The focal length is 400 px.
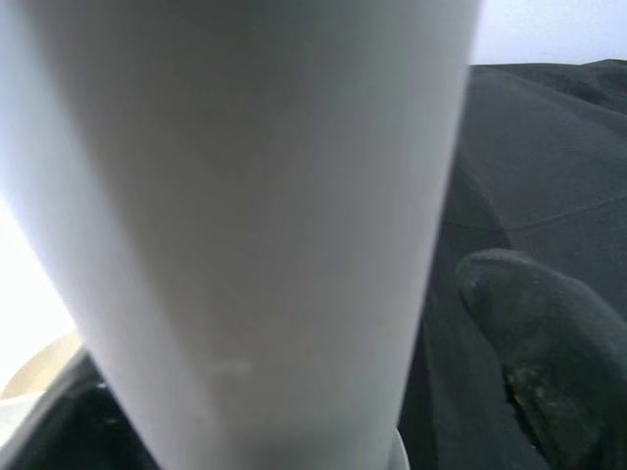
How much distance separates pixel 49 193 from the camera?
6.2 centimetres

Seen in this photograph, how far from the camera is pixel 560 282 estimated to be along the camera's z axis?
0.227 ft

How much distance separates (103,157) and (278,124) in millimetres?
26

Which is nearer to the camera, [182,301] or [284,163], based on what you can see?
[182,301]

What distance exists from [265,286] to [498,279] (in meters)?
0.040

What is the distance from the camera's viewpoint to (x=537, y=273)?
0.071m

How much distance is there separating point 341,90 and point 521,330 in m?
0.050

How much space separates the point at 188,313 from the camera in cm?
5.2

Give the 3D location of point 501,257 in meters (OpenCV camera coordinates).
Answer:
(0.037, 0.005, 0.078)

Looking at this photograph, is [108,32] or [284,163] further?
[284,163]

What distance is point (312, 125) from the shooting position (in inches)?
2.54

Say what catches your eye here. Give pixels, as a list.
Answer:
- white round leg (256,215)

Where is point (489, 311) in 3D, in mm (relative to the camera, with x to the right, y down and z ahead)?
(30, 14, 67)

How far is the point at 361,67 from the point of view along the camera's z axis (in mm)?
65

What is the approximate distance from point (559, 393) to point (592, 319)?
14mm

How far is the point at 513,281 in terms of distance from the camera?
0.219 feet

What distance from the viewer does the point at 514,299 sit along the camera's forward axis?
0.066m
